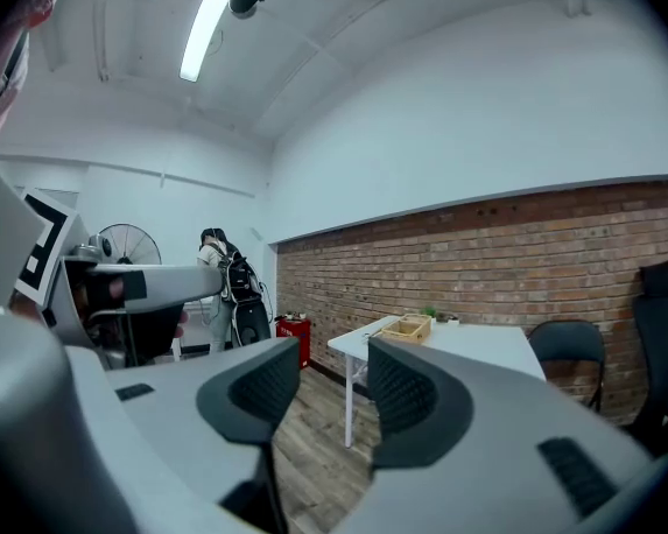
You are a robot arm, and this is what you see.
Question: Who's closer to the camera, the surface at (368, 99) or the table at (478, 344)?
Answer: Pretty sure it's the table at (478, 344).

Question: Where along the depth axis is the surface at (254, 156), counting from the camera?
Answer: Close to 7.1 feet.

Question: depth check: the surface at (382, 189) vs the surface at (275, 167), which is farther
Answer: The surface at (275, 167), I'd say.

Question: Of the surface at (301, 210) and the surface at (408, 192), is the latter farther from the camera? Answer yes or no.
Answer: no

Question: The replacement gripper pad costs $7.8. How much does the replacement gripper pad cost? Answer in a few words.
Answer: $7.8

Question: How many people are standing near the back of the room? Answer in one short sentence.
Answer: There is one person standing near the back of the room.

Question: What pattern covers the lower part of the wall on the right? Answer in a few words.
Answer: Brick pattern

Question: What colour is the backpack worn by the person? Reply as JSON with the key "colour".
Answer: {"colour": "black"}

